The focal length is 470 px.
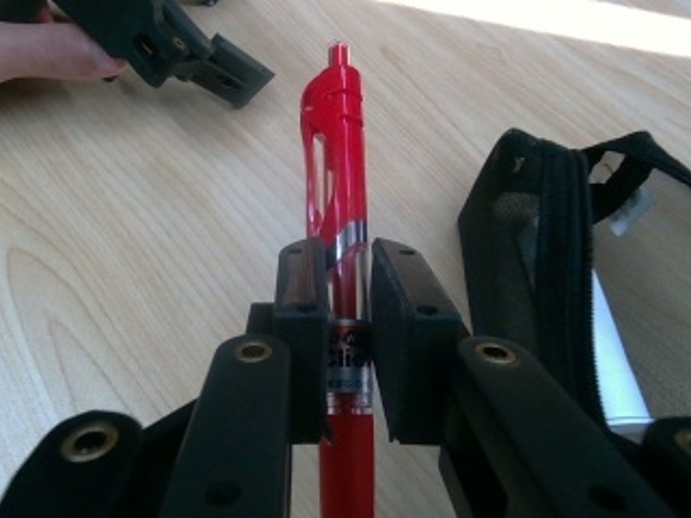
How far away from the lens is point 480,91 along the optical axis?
0.909ft

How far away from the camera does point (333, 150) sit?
4.94 inches

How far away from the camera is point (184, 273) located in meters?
0.192

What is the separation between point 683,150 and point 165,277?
28.8 centimetres

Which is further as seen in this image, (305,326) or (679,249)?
(679,249)

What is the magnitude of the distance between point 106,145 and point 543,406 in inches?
8.62

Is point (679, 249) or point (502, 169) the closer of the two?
point (502, 169)

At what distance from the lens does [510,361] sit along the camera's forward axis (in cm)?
7.3

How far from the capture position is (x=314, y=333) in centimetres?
7.8

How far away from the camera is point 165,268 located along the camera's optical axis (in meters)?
0.191

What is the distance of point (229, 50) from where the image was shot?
20.3 centimetres

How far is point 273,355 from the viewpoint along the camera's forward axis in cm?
7.2

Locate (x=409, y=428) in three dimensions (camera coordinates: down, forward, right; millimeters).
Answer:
(29, 82, 11)

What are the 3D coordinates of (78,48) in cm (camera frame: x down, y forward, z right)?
(-8.7, 18.2, -11.0)

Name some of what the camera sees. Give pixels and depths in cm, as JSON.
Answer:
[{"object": "black pouch", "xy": [545, 249], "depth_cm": 13.8}, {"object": "red pen", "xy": [335, 162], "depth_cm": 12.4}]

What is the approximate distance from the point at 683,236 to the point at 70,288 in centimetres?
28.9

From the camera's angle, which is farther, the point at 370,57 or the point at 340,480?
the point at 370,57
